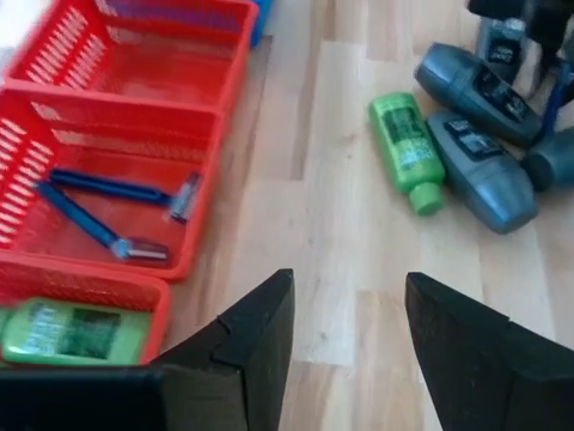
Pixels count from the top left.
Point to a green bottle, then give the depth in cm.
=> x=408, y=149, 27.4 cm
